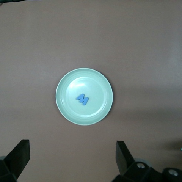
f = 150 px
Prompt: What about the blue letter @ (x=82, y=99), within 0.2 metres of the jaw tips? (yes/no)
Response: no

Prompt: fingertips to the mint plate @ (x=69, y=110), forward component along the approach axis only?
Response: about 15 inches

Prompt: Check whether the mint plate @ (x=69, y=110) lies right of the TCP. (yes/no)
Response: no

